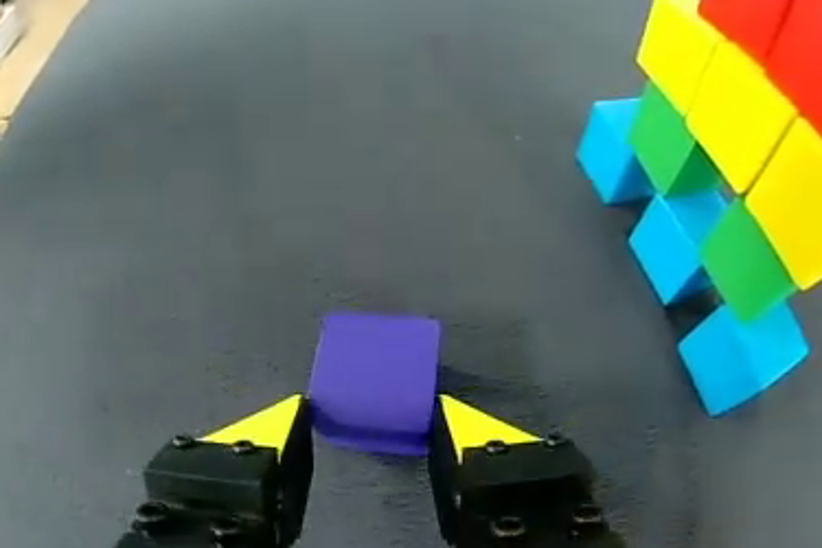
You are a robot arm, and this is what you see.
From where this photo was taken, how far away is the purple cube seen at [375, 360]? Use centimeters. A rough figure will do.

Somewhere near 10 centimeters.

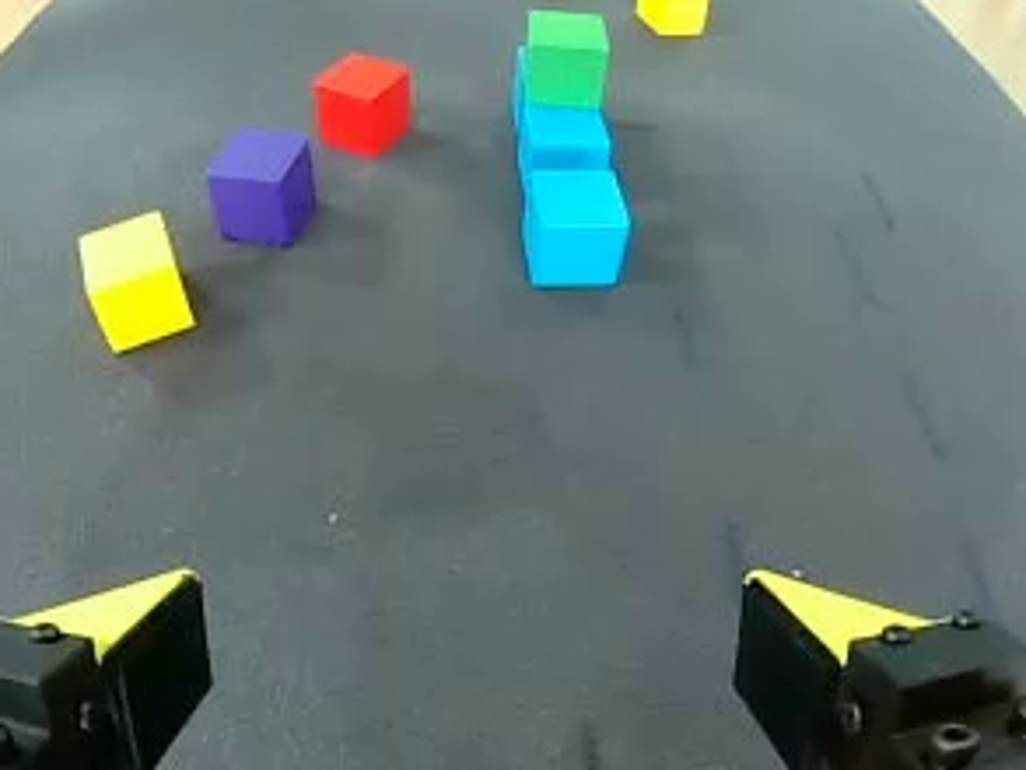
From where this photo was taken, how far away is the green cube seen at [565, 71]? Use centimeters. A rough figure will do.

Somewhere near 27 centimeters.

